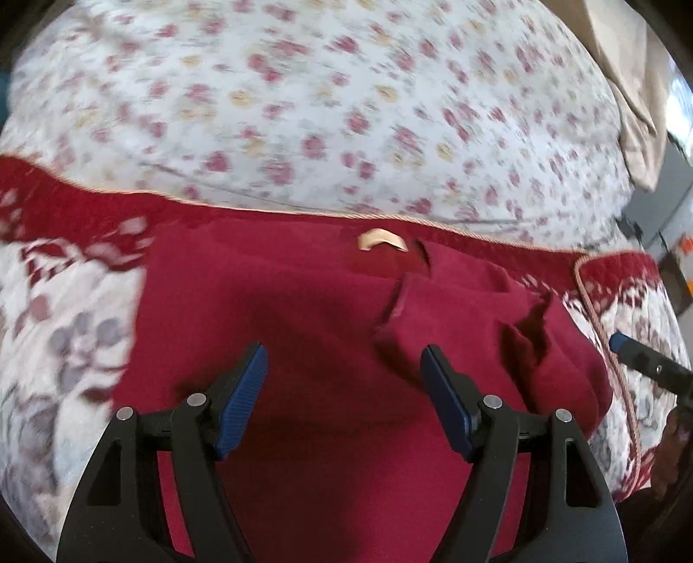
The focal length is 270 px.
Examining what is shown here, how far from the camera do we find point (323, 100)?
0.252m

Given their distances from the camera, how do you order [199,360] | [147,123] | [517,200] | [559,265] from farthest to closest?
1. [559,265]
2. [517,200]
3. [147,123]
4. [199,360]

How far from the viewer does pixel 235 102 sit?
234 millimetres

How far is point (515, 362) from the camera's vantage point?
185 millimetres

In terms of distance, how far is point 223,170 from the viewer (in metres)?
0.267

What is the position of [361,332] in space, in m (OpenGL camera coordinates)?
(0.013, -0.033, -0.180)

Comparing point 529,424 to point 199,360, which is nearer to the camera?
point 529,424

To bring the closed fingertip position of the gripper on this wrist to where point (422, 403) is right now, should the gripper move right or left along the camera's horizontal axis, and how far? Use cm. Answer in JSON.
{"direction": "right", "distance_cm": 5.0}

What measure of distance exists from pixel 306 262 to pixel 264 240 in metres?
0.043

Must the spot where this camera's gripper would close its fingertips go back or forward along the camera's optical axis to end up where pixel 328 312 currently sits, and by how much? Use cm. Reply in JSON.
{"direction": "forward", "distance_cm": 5.5}

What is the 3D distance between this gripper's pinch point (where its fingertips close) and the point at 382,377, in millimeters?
44

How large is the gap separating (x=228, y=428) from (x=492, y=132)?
0.446m

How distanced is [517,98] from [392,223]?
33.6 cm

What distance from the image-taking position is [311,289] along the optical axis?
19.6 cm

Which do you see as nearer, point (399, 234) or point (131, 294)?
point (131, 294)

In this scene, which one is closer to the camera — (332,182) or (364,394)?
(364,394)

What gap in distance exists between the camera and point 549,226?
0.382 meters

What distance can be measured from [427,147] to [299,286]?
0.799ft

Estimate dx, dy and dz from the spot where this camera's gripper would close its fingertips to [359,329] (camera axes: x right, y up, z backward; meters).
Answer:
(0.011, 0.004, -0.050)

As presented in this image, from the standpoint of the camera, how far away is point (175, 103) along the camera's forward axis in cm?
21.5

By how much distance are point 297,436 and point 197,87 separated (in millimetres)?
359

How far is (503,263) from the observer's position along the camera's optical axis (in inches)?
13.79

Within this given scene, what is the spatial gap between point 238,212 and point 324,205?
10.3 cm

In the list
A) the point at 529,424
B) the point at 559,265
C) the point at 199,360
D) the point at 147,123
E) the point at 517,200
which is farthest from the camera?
the point at 559,265

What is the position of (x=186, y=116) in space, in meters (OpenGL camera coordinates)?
(-0.183, 0.195, -0.225)

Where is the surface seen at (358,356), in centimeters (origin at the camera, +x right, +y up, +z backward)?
(1.0, -4.6, -16.6)

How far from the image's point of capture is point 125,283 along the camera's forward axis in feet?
0.550
